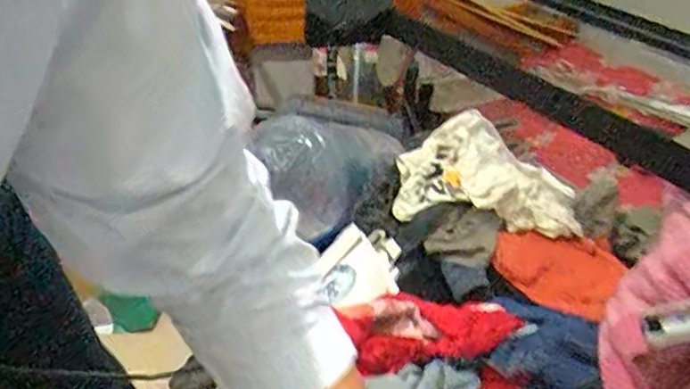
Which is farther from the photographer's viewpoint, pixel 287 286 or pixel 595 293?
pixel 595 293

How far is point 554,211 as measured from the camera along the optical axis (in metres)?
0.980

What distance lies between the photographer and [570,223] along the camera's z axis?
985mm

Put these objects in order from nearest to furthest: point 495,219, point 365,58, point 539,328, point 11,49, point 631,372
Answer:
point 11,49
point 631,372
point 539,328
point 495,219
point 365,58

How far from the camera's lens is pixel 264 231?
1.089 ft

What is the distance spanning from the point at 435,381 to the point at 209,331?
531 mm

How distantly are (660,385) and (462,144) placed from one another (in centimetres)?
48.4

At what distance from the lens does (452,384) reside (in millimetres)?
796

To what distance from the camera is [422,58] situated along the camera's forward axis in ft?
5.292

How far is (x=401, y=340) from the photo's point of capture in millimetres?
816

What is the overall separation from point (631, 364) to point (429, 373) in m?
0.266

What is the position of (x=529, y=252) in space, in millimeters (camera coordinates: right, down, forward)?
(301, 95, 927)

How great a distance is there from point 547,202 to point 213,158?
33.13 inches

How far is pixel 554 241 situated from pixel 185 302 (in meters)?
0.755

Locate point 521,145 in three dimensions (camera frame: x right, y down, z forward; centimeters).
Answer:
(50.8, -14.0, 163.6)

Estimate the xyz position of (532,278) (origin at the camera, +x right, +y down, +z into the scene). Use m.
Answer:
(0.299, 0.134, 0.906)

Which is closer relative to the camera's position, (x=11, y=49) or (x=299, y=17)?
(x=11, y=49)

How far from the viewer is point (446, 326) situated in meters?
0.838

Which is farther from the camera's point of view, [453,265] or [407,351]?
[453,265]

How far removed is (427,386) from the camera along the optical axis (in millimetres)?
794

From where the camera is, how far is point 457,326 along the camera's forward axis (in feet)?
2.727

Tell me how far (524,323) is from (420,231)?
236 mm

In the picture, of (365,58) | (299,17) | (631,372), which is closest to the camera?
(631,372)
